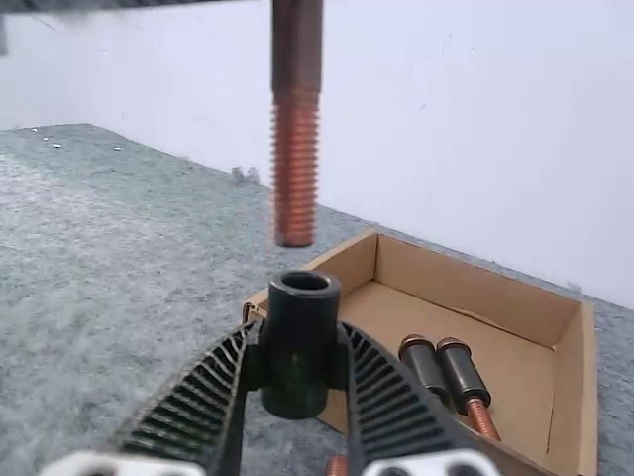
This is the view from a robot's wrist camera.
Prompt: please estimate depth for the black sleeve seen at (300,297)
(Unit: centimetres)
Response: Looks like 11.5cm.

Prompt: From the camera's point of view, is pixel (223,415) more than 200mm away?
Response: No.

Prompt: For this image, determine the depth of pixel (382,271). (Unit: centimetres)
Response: Its depth is about 43.1cm.

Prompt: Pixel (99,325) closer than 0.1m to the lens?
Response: No.

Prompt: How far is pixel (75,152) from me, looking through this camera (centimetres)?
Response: Somewhere near 64.0cm.

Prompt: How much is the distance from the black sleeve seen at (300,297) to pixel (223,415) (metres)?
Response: Around 0.034m, point to point.

